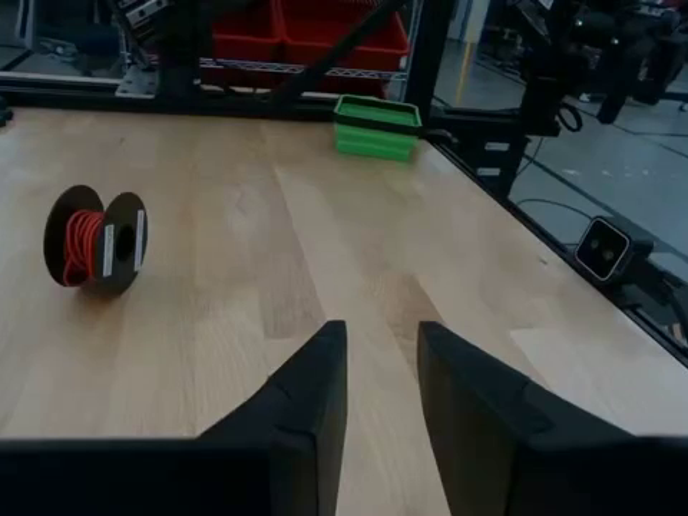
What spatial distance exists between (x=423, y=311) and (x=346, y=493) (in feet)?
0.518

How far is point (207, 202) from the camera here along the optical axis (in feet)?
1.441

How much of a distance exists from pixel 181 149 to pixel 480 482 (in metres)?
0.539

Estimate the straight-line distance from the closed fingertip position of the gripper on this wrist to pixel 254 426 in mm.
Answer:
54

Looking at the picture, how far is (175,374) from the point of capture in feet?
0.858

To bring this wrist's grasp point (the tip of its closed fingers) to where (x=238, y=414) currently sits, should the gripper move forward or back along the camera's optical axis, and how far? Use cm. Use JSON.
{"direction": "back", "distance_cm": 4.7}

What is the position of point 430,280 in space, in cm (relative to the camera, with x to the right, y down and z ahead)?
(7.1, 1.8, 38.3)

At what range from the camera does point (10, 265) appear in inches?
12.60

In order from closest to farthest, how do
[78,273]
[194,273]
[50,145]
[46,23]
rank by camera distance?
[78,273]
[194,273]
[50,145]
[46,23]

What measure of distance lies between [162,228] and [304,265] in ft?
0.415

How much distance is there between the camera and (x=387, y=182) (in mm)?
543

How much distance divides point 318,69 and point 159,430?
58.2 cm

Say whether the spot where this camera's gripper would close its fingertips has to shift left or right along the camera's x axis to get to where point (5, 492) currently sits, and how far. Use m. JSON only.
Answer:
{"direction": "left", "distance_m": 0.036}

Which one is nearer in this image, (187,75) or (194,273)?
(194,273)

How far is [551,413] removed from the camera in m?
0.064

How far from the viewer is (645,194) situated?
2.805 m

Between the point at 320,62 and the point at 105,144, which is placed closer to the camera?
the point at 105,144

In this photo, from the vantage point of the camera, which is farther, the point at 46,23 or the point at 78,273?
the point at 46,23

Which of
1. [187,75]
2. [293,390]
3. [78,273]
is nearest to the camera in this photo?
[293,390]

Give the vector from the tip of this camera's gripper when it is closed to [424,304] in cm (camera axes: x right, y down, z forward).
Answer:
(5.2, 1.5, 24.3)

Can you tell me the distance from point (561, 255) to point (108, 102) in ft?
1.939

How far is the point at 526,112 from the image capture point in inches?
33.61

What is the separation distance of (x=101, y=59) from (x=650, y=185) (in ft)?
11.419

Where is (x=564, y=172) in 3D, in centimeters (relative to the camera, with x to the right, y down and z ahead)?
(137.7, -53.4, 290.2)

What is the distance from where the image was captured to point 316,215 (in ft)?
1.469

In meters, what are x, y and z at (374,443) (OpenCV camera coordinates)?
(0.016, 0.097, 0.242)

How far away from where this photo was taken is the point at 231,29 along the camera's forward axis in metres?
1.877
